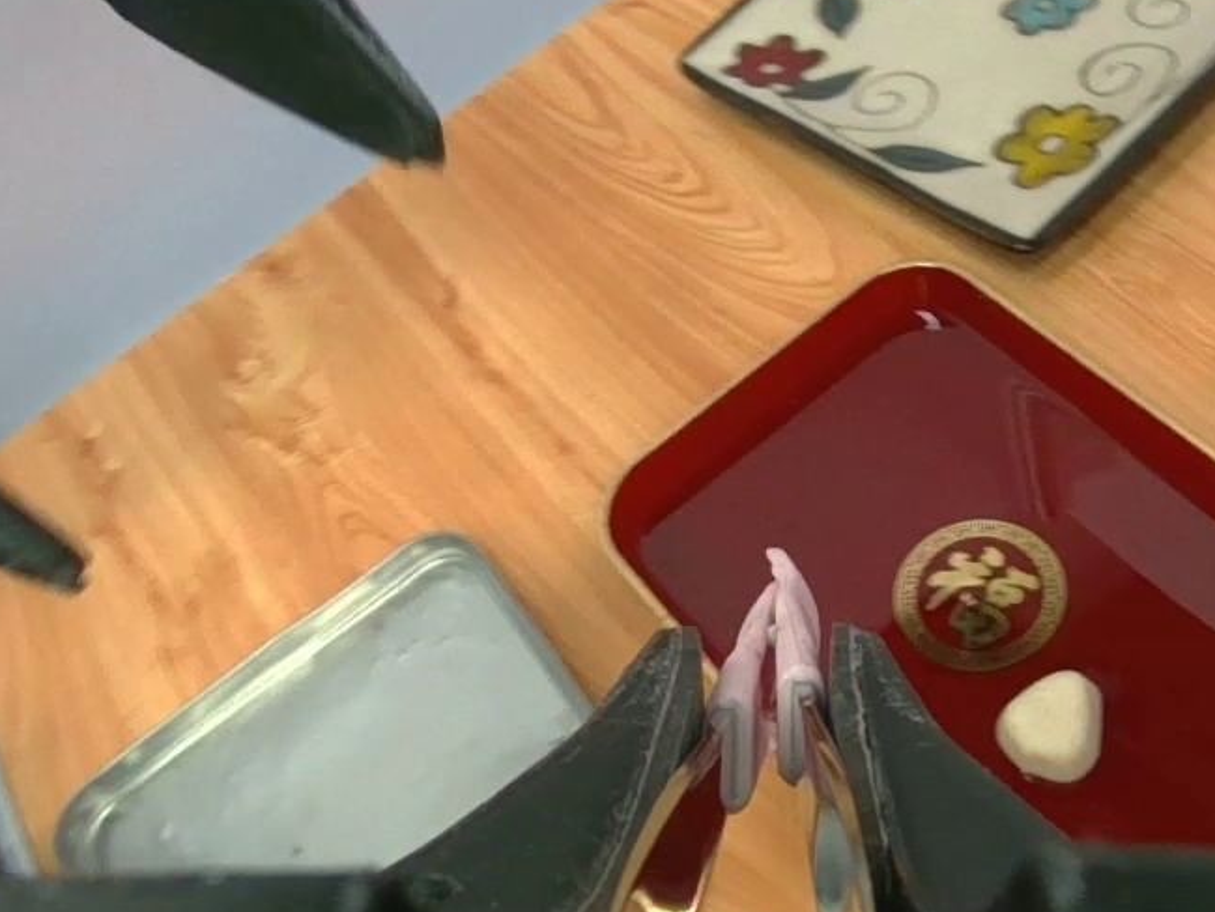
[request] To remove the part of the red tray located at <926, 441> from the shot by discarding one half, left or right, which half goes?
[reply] right
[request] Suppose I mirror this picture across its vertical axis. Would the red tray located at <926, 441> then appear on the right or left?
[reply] left
